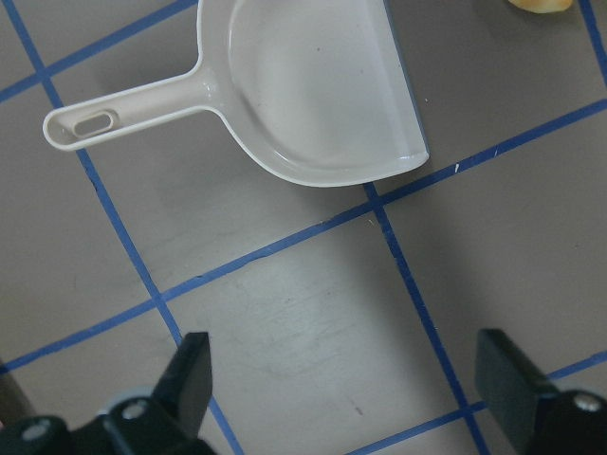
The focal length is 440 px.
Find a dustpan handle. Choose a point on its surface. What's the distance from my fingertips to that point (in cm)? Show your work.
Where the fingertips would meet: at (343, 334), depth ≈ 15.9 cm
Dustpan handle: at (74, 127), depth ≈ 34.3 cm
Forward = object depth - fingertip depth = 34.3 - 15.9 = 18.4 cm
Right of the fingertips ≈ -19.5 cm
Down from the fingertips ≈ -11.6 cm
Distance = sqrt(forward^2 + right^2 + down^2) = sqrt(18.4^2 + (-19.5)^2 + (-11.6)^2) = 29.2 cm
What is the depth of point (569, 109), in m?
0.406
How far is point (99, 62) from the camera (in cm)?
40.9
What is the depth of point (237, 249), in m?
0.435
